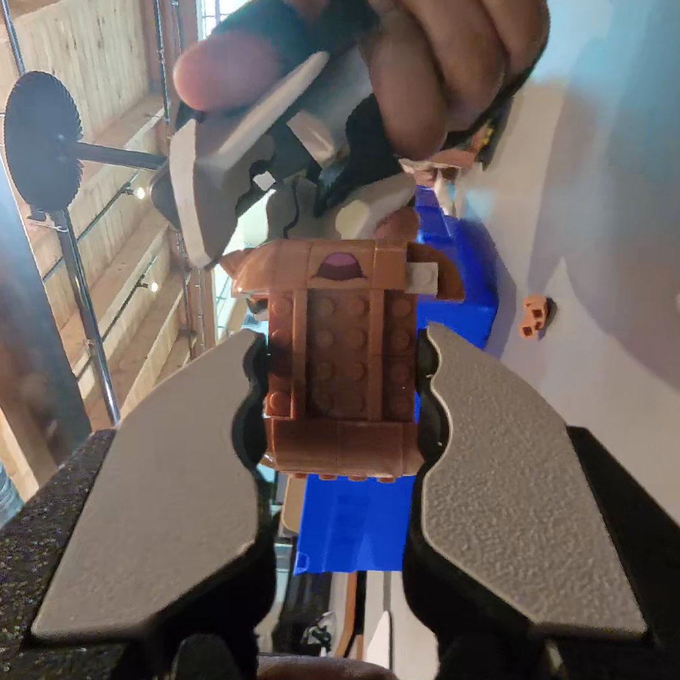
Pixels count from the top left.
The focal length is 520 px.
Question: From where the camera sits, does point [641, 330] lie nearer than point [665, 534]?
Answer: No.

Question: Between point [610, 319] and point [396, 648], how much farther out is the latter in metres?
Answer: 0.266 metres.

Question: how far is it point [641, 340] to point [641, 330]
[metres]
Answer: 0.004 metres.

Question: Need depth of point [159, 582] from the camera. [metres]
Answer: 0.065 metres.

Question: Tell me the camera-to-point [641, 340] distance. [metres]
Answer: 0.170 metres.

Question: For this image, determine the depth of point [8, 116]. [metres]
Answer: 1.534 metres.

